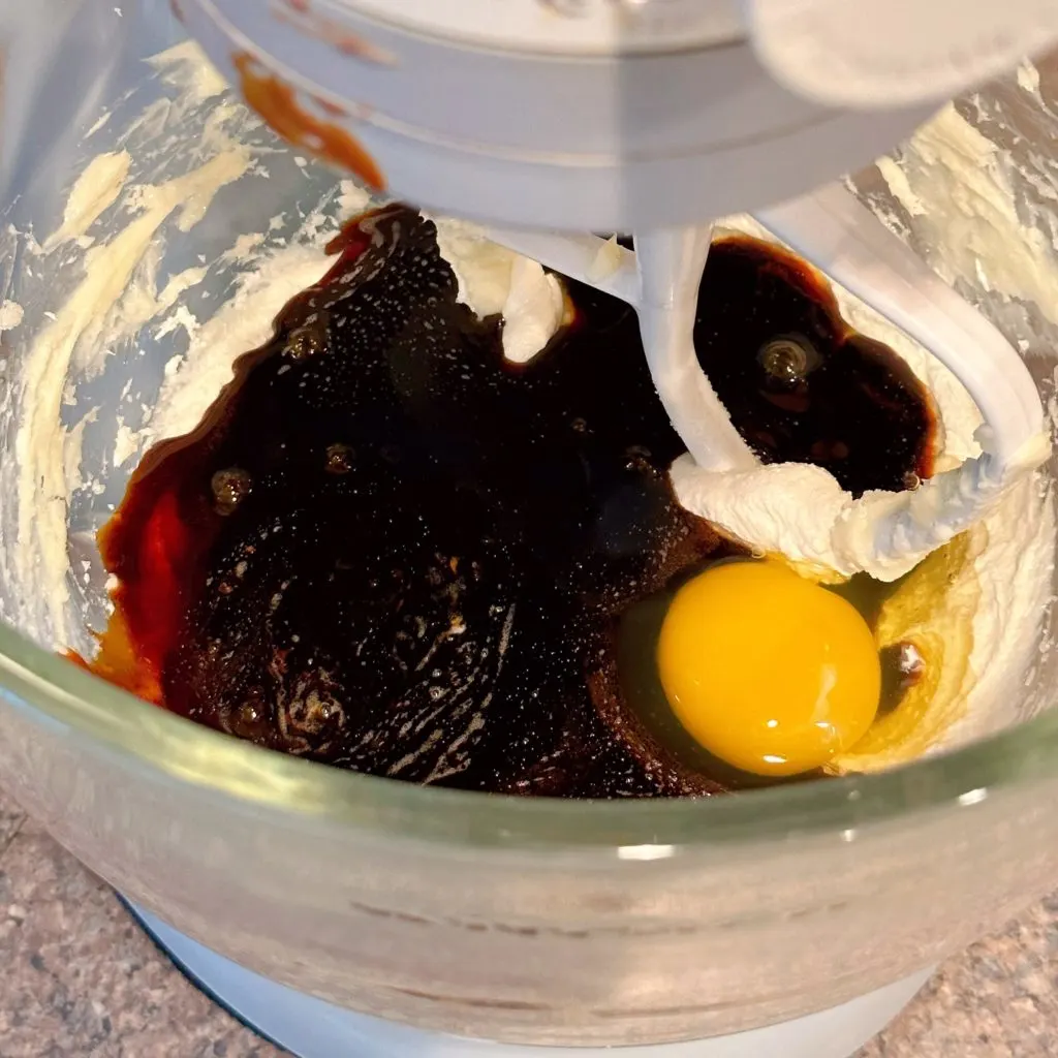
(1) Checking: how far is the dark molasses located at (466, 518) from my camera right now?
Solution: 13.6 inches
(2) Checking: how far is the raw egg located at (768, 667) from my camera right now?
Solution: 12.7 inches
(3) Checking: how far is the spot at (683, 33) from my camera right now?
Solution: 8.0 inches
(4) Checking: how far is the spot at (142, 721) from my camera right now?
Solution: 8.9 inches
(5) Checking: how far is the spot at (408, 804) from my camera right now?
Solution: 8.8 inches
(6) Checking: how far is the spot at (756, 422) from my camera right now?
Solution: 14.0 inches
